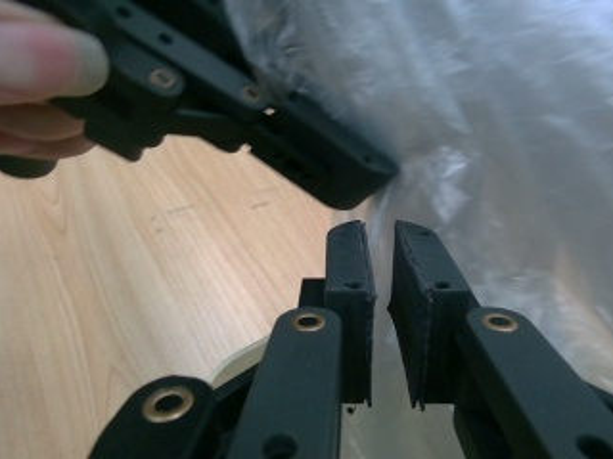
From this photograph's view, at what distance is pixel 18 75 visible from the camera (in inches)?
3.35

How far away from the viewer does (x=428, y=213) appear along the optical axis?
0.355ft

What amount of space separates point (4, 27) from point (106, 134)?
0.04m

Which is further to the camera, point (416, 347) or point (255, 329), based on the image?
point (255, 329)

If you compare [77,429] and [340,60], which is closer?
[340,60]

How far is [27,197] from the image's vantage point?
0.39 meters

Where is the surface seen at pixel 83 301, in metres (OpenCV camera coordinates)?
(-0.166, 0.054, 0.325)

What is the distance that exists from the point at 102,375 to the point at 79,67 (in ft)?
0.83

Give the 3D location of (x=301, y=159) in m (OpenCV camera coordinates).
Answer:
(-0.001, -0.019, 0.116)

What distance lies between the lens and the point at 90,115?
0.360 ft

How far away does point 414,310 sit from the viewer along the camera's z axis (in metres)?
0.08

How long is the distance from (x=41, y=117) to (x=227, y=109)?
62mm

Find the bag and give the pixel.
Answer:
(552, 173)

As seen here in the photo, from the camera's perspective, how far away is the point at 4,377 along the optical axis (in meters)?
0.28

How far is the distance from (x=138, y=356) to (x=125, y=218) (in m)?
0.14

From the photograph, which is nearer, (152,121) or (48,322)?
(152,121)

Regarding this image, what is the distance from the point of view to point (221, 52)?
0.12m

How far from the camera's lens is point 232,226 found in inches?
15.82
